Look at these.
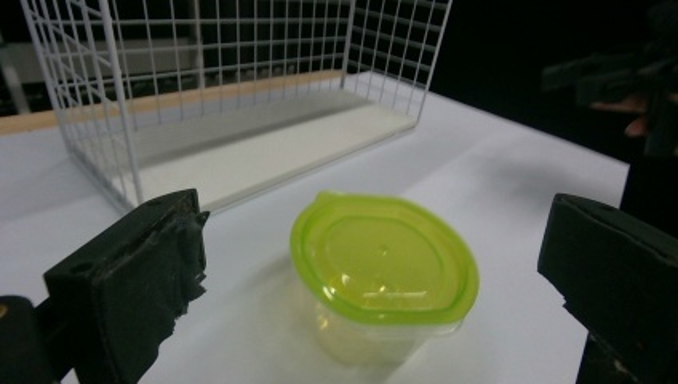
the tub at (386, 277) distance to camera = 184 mm
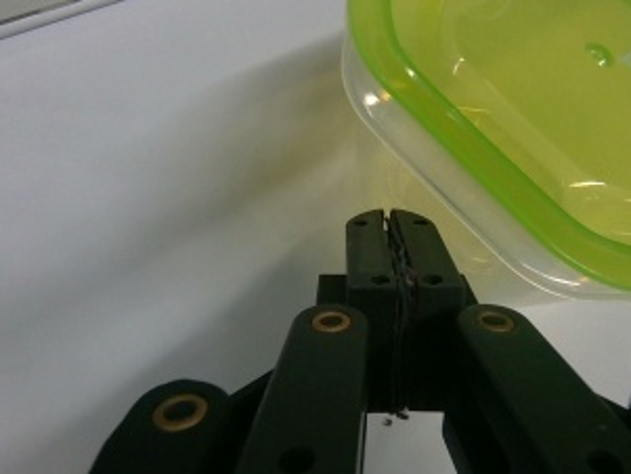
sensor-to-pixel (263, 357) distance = 113 mm
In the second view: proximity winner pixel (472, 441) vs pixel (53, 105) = Pixel (472, 441)
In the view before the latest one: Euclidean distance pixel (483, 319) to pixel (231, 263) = 184 mm
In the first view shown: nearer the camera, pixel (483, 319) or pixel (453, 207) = Pixel (483, 319)
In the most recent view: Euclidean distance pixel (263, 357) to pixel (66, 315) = 47 mm
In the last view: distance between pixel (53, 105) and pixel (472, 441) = 135 mm
